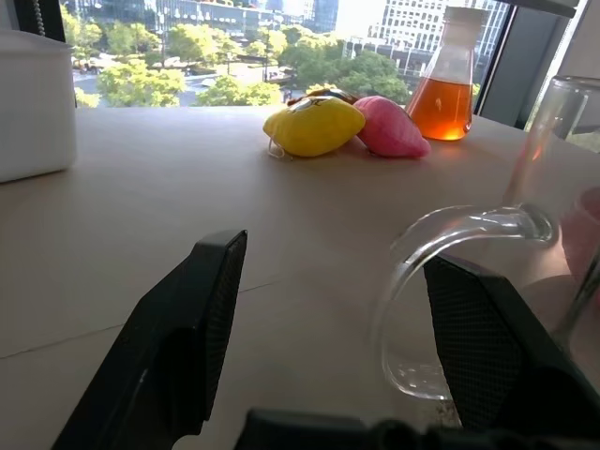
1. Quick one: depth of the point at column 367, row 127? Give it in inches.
about 16.0 inches
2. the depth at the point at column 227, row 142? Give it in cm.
about 39.8 centimetres
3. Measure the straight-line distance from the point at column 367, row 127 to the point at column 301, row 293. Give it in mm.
about 273 millimetres
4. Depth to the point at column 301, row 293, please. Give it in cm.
about 18.4 centimetres
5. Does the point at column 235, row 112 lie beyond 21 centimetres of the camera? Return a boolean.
true
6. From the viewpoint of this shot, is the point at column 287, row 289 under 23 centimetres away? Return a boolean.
true
